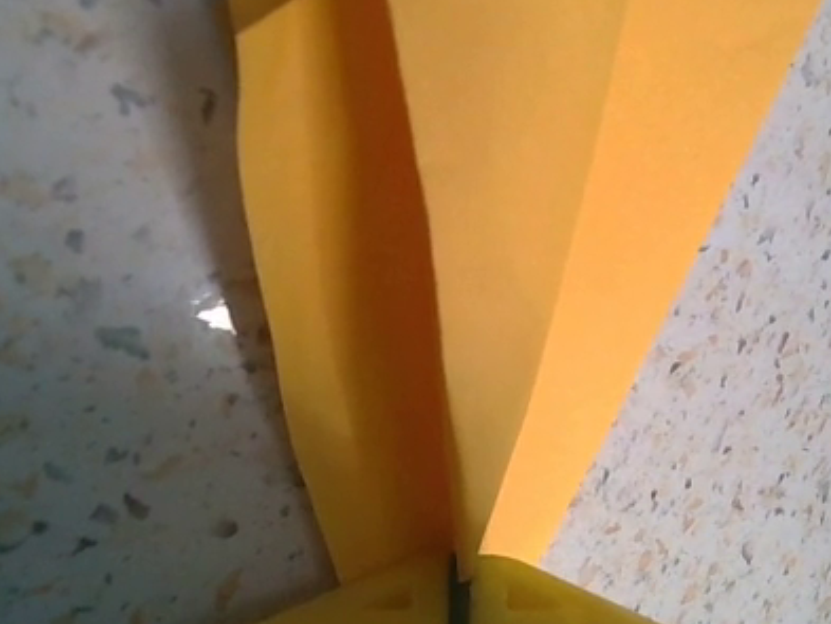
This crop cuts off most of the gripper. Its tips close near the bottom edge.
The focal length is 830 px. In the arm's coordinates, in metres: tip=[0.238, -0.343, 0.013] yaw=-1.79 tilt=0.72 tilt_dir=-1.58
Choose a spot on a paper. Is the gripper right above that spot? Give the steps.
Paper: at (521, 9)
Spot straight below the gripper: (441, 587)
Offset right in the image ≈ 0.002 m
Offset up in the image ≈ 0.063 m
Image right, in the arm's axes = (cos(yaw), sin(yaw)) = (cos(-1.79), sin(-1.79)) = (-0.217, -0.976)
Image up, in the arm's axes = (-sin(yaw), cos(yaw)) = (0.976, -0.217)
Move = offset right × image right + offset up × image up = 0.002 × (-0.217, -0.976) + 0.063 × (0.976, -0.217) = (0.061, -0.016) m
New position = tip + move = (0.238, -0.343) + (0.061, -0.016) = (0.299, -0.359) m
Length of the move = √(0.061² + (-0.016)²) = 0.063 m
Lined up (within 0.02 m)? 0.063 ≥ 0.02, so no
